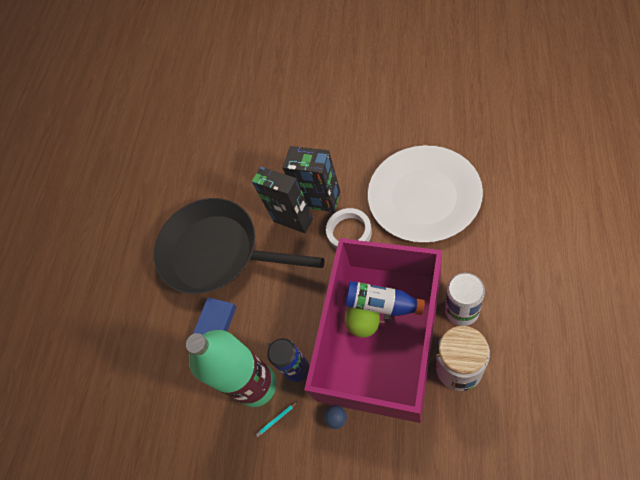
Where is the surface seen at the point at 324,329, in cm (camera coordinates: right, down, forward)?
(0.8, 16.5, 96.9)

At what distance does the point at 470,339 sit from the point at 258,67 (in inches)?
37.97

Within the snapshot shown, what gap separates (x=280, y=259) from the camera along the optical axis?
1112 millimetres

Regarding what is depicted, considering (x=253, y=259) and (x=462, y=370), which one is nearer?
(x=462, y=370)

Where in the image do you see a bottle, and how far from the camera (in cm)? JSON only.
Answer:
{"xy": [382, 300], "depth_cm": 97.4}

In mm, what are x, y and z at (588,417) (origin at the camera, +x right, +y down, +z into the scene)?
(474, 313, 925)

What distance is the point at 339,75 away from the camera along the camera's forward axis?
1388 millimetres

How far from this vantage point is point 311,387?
91.6 cm

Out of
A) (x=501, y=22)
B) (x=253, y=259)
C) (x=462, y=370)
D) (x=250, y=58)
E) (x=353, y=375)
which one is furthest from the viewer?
(x=250, y=58)

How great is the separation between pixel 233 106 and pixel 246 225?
387 mm

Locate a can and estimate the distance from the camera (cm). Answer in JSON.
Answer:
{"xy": [464, 298], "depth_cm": 93.5}

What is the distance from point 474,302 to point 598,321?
266mm

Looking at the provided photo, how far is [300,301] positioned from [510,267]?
0.441 m

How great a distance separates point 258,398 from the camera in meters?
0.993

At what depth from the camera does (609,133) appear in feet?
3.828

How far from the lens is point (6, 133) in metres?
1.522

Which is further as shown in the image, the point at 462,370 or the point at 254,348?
the point at 254,348

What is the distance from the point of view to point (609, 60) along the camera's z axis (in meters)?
1.254

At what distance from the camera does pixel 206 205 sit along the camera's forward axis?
1240mm
